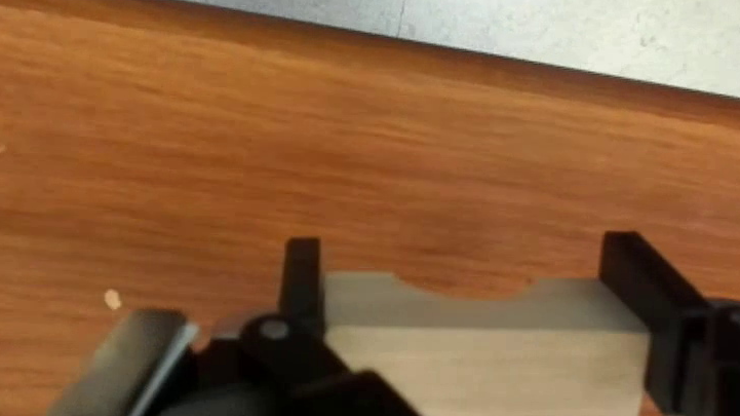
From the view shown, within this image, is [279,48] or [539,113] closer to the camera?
[279,48]

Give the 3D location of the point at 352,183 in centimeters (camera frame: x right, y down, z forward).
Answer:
(-0.5, -0.7, 21.0)

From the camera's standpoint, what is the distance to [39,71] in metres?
0.188

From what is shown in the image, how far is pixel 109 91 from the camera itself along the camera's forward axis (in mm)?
192

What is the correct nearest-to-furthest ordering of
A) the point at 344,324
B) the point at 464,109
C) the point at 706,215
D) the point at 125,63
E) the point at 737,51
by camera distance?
1. the point at 344,324
2. the point at 125,63
3. the point at 464,109
4. the point at 706,215
5. the point at 737,51

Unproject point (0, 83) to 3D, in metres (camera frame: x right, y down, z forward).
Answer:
(-0.093, -0.031, 0.187)

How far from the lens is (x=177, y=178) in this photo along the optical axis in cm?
20.0

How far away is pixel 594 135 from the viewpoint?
0.222 metres

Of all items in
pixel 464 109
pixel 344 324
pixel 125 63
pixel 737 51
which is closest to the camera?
pixel 344 324

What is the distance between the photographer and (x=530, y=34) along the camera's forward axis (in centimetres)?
99.4

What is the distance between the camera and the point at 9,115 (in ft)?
0.619

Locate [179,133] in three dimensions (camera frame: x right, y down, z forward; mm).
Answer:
(-51, -20, 198)

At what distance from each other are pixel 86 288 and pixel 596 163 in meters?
0.150

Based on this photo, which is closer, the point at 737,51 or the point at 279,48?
the point at 279,48

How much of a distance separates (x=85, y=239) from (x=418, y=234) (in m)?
0.092

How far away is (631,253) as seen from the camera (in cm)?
15.4

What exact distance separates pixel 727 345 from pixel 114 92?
151 millimetres

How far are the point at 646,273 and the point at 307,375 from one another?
0.242 ft

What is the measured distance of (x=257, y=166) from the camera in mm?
203

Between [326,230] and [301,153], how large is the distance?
0.075 feet

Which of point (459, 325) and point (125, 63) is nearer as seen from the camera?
point (459, 325)

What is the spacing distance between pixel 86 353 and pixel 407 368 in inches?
4.28

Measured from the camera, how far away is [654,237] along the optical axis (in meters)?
0.231
